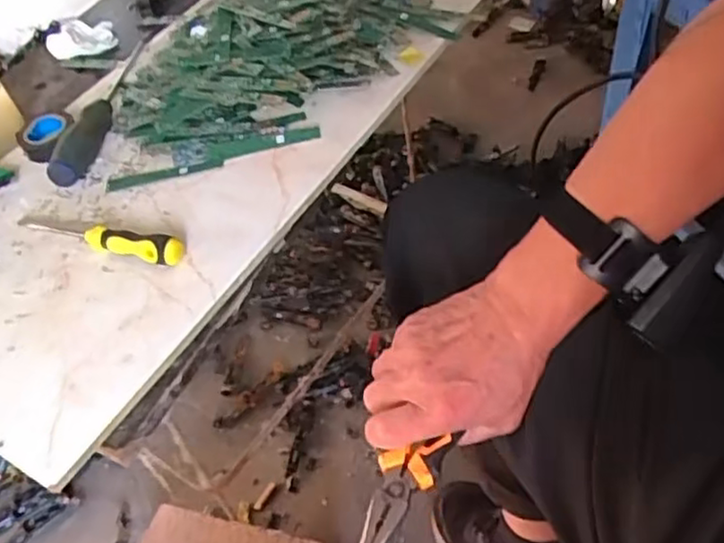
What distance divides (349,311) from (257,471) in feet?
0.820

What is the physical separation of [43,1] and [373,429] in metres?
1.218

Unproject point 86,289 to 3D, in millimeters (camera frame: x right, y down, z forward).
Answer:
(-199, 13, 510)

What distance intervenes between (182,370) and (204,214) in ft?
0.432

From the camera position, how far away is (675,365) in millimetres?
420

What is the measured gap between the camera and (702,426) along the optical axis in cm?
40.1

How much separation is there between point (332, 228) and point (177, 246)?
553mm

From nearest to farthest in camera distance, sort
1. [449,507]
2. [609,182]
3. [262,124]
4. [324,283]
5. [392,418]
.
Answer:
[609,182] → [392,418] → [262,124] → [449,507] → [324,283]

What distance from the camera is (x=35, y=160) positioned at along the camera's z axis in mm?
611

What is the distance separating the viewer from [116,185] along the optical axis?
584 millimetres

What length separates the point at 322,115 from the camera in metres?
0.609

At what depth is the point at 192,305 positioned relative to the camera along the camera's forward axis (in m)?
0.496

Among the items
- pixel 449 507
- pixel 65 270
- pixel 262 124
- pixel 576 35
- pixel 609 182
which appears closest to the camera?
pixel 609 182

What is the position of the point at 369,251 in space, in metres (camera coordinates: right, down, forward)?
(0.011, -0.029, 1.026)

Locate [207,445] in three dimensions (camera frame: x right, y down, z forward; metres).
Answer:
(-0.199, 0.225, 0.910)

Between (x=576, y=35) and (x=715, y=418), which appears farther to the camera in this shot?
(x=576, y=35)

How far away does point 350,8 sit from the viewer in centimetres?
65.1

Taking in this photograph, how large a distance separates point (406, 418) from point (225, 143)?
0.293m

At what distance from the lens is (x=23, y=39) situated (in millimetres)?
1348

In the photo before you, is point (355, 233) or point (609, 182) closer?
point (609, 182)

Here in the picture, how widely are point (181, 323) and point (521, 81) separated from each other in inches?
33.10

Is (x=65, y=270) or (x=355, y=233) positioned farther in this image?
(x=355, y=233)

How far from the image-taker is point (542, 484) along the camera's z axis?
454mm
